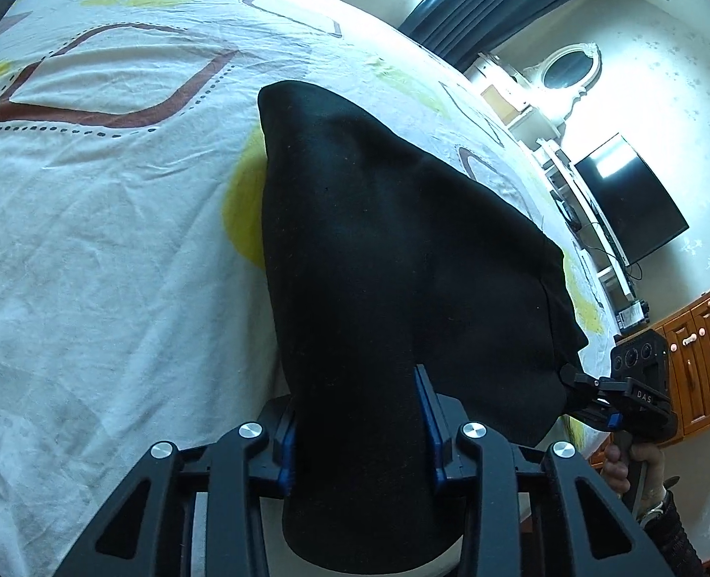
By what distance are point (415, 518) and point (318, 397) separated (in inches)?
1.90

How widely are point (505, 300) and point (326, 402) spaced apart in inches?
6.05

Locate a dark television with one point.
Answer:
(631,200)

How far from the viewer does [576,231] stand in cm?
159.2

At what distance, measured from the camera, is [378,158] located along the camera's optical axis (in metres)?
0.167

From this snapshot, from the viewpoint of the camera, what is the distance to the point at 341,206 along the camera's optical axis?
11.6cm

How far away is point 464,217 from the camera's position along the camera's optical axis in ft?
0.630

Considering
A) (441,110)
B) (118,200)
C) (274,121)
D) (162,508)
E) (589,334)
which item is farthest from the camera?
(441,110)

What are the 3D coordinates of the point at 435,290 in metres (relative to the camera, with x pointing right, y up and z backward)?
(0.041, -0.001, -0.151)

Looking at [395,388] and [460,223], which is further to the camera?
[460,223]

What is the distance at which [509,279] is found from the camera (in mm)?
202

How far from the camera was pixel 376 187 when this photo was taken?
151mm

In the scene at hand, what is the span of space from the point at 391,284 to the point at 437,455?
6.3 cm

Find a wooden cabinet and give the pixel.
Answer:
(705, 358)

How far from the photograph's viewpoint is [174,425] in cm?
9.3

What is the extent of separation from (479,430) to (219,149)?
0.661 feet

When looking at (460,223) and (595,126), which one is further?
(595,126)

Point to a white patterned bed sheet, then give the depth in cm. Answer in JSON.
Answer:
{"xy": [116, 224], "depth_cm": 11.1}

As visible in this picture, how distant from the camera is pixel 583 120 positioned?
5.532 ft

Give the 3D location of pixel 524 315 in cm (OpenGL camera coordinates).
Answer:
(12.3, -1.9, -19.6)
